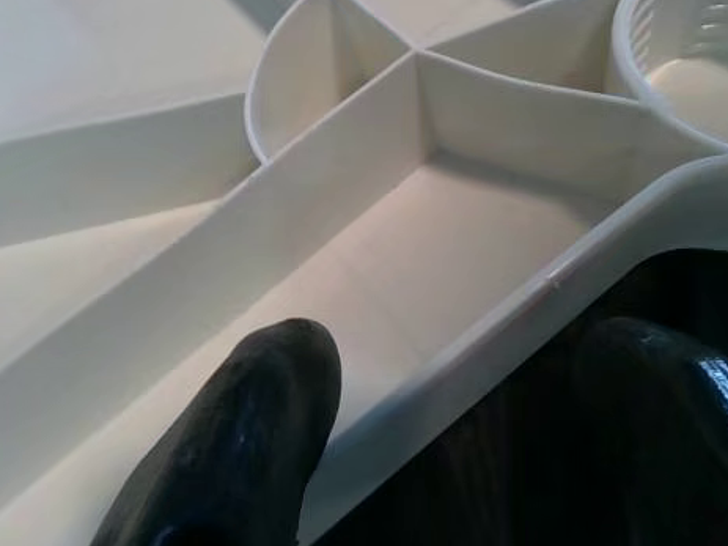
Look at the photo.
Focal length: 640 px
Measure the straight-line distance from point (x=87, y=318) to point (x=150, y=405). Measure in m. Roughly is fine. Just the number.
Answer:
0.03
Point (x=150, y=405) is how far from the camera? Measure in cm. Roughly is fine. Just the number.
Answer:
14
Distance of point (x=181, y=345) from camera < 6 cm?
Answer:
nope
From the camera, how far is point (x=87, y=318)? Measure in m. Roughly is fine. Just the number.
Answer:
0.12
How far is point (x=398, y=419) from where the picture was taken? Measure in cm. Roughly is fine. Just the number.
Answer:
10
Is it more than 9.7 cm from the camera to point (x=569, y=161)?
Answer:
yep
